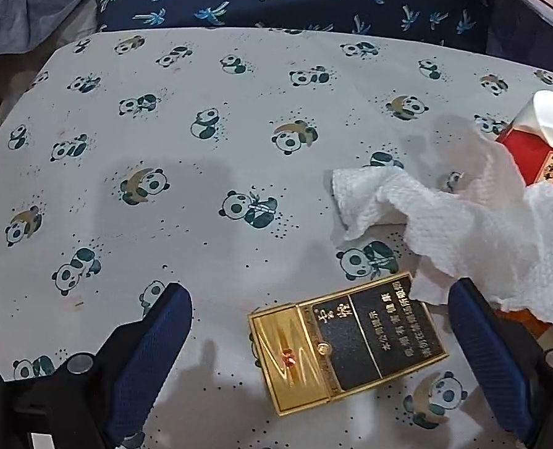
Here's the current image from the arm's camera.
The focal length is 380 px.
camera depth of pixel (381,108):
30 cm.
depth of pixel (304,299):
21 cm.
pixel (388,265) distance from pixel (304,299):
6 cm.
viewer distance to pixel (113,397):
7 cm.
distance between pixel (542,136) and pixel (198,120):
25 cm.
pixel (198,120) depth estimate:
29 cm.
camera range to pixel (71,58):
35 cm.
